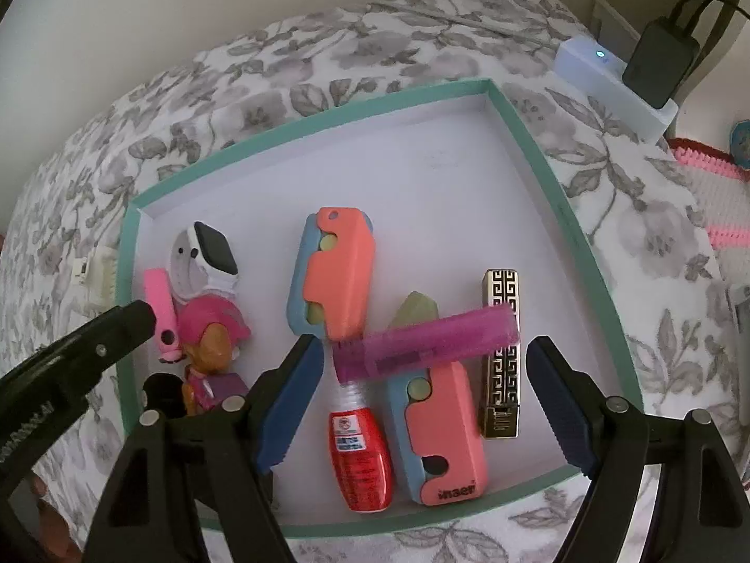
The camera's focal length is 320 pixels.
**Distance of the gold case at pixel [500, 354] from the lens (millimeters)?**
139 mm

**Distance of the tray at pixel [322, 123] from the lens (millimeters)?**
194 mm

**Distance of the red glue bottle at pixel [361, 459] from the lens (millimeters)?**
123 mm

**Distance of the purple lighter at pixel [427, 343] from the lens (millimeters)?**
132 mm

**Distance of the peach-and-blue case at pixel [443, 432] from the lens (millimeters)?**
127 mm

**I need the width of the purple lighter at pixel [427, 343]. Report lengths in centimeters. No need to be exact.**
2 cm

